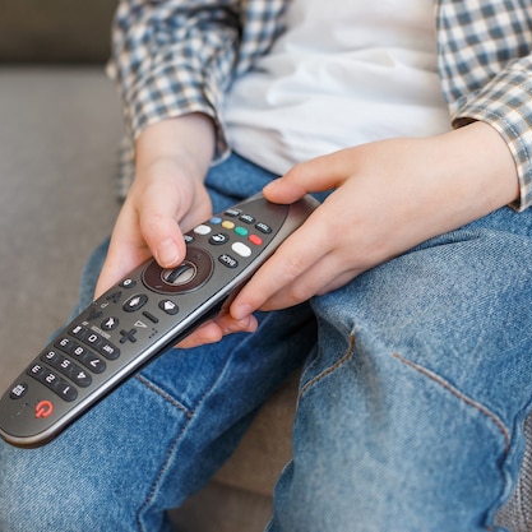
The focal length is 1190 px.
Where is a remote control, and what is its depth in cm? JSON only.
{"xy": [142, 319], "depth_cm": 53.5}
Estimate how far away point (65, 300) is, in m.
0.73
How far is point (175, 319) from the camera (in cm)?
53.1
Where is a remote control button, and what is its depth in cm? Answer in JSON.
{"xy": [180, 273], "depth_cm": 55.1}
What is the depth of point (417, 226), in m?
0.56
